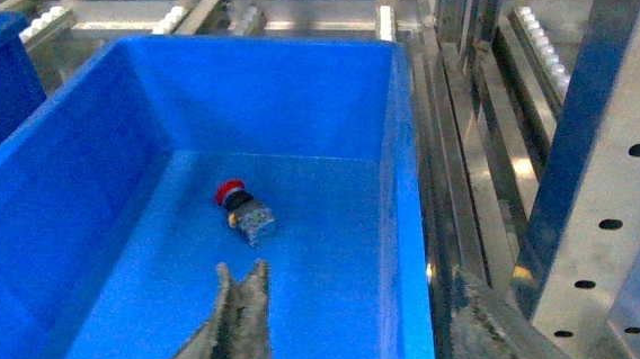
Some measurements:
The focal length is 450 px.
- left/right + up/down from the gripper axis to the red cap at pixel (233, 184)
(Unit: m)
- You'd move 0.117 meters left and 0.198 meters down.
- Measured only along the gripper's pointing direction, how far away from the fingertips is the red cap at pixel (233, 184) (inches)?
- Still 14.7 inches.
